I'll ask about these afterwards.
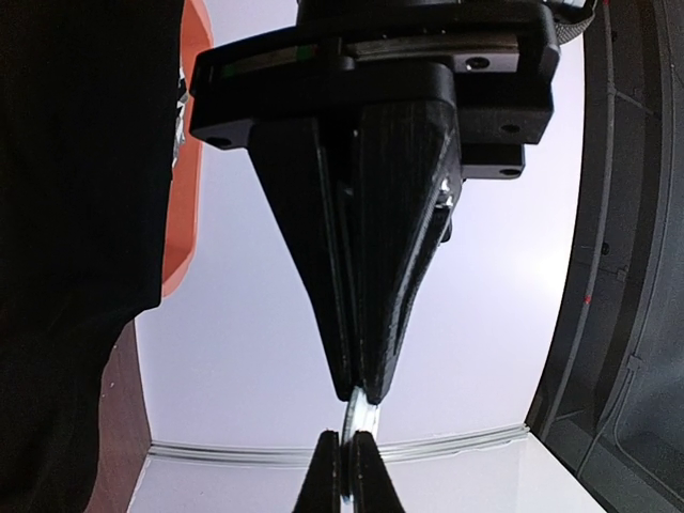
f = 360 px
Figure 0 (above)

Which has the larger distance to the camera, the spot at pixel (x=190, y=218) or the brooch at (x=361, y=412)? The spot at pixel (x=190, y=218)
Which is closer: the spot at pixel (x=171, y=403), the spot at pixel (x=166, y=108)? The spot at pixel (x=166, y=108)
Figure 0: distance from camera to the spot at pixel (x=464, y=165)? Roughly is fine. Approx. 11 centimeters
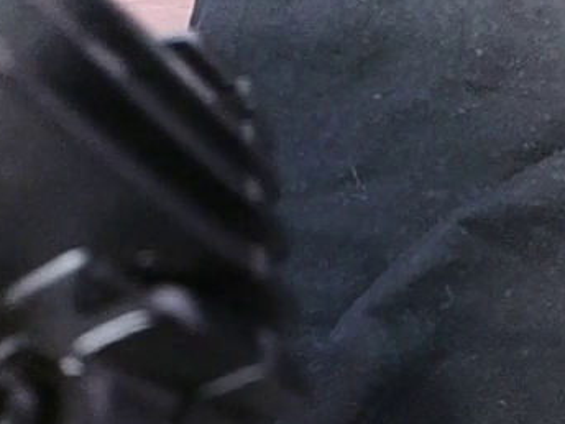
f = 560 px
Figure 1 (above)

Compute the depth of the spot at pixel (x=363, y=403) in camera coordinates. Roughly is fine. Approx. 16 centimeters
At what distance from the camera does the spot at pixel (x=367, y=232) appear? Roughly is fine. Approx. 19 centimeters
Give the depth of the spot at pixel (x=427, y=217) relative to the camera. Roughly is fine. Approx. 18 centimeters
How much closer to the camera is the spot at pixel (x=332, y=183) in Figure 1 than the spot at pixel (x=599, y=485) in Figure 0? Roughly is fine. 142 centimeters
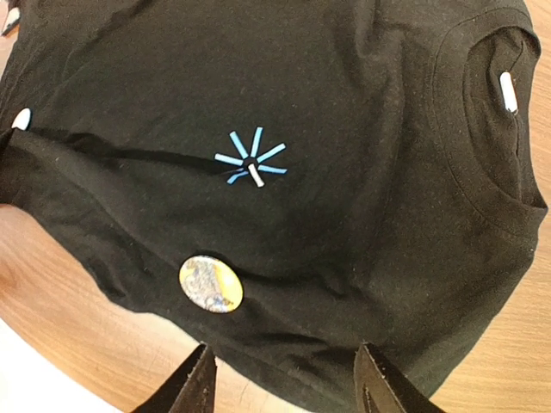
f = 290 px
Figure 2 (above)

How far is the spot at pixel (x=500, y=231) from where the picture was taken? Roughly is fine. Approx. 15 centimeters
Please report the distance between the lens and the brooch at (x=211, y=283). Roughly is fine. Approx. 18 centimeters
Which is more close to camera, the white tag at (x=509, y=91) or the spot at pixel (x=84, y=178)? The white tag at (x=509, y=91)
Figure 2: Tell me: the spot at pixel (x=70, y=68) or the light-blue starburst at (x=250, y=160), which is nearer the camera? The light-blue starburst at (x=250, y=160)
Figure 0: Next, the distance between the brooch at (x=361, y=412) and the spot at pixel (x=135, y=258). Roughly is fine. Approx. 31 centimeters
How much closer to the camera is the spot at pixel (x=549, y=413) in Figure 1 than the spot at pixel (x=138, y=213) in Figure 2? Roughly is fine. 4 centimeters
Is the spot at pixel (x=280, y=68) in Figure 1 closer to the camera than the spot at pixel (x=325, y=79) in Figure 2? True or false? False
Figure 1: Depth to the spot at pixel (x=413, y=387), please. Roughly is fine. Approx. 16 centimeters
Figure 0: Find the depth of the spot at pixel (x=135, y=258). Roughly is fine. Approx. 32 centimeters
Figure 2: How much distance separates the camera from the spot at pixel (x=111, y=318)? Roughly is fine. Approx. 22 centimeters
